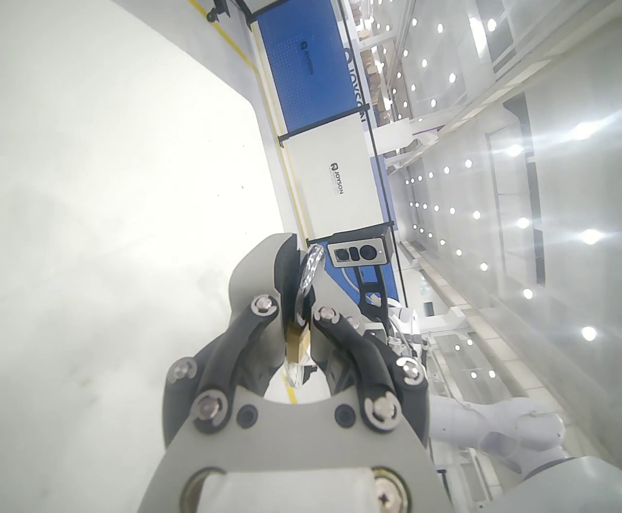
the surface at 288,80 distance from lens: 106 inches.
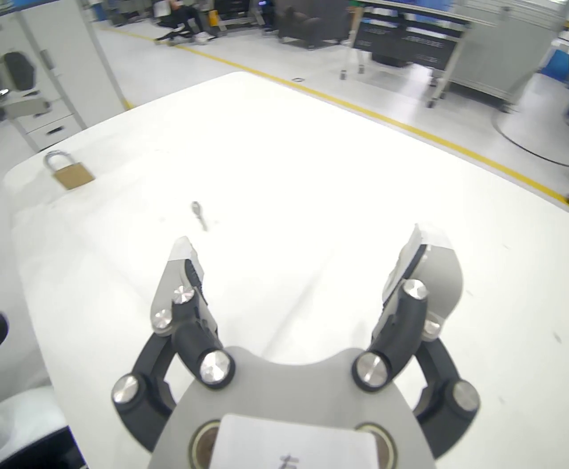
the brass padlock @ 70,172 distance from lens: 12 inches.
